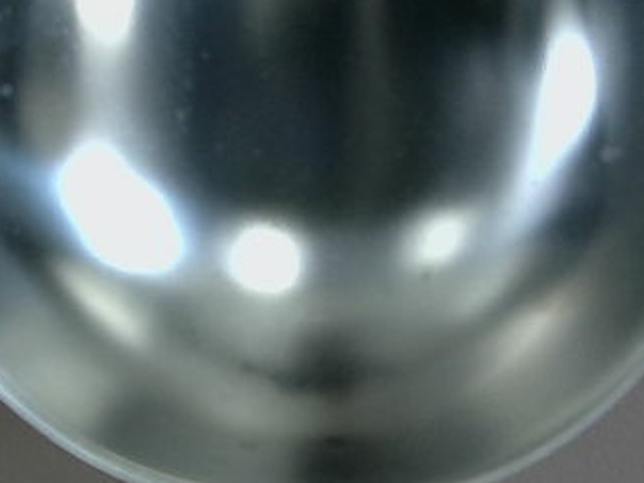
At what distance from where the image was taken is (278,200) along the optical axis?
130 millimetres

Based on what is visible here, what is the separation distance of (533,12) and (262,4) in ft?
0.125

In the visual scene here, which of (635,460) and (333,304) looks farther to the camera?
(635,460)

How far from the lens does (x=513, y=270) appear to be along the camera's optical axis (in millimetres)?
134

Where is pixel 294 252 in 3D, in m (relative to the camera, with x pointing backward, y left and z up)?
(-0.130, 0.004, -0.002)

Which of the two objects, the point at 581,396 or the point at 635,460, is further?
the point at 635,460

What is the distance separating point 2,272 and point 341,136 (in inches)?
2.00

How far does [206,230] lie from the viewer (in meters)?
0.128

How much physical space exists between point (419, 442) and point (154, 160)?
0.052 meters

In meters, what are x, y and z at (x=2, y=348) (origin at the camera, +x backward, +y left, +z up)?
(-0.118, 0.042, -0.014)

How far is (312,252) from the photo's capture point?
0.130 m

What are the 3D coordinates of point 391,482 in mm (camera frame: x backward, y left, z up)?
(-114, -8, -30)

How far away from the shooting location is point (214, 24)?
12.9 cm

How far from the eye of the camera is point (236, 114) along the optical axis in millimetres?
129

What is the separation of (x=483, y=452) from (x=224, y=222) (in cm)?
4.6

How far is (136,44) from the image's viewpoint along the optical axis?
0.418 feet

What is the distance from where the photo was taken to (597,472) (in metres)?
0.203

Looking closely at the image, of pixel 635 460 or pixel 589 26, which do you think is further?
pixel 635 460

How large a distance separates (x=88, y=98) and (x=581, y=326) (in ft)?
0.249

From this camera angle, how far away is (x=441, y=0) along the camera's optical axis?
13.3cm
